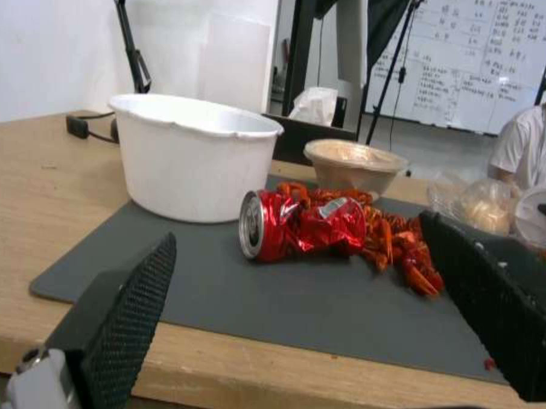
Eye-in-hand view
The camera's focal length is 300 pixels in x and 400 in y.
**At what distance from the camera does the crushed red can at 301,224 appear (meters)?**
It's about 0.299 m away.

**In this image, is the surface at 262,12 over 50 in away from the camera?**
No

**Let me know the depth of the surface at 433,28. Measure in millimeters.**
The surface at 433,28 sits about 2302 mm away.

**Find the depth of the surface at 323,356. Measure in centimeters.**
The depth is 20.5 cm.

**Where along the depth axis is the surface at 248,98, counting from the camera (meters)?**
0.730 m.

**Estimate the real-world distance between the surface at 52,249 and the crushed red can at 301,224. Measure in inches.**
It comes to 9.1 in.

